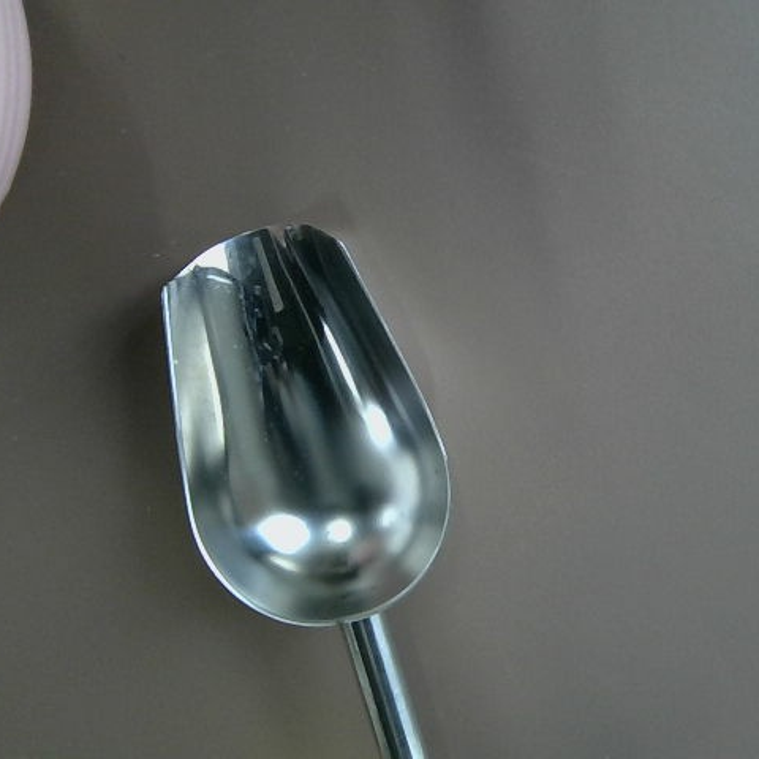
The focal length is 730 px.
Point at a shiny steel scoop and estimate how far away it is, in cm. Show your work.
Pixel: (313, 454)
Edge pixels: (189, 516), (447, 475)
Size in pixels = sqrt((447 - 189)^2 + (516 - 475)^2) = 261 px
Actual size ≈ 9.7 cm
Depth = focal length * actual size / size in pixels = 730 * 9.7 / 261 = 27.1 cm
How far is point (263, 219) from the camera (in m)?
0.283
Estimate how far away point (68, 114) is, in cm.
27.4
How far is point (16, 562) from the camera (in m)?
0.318
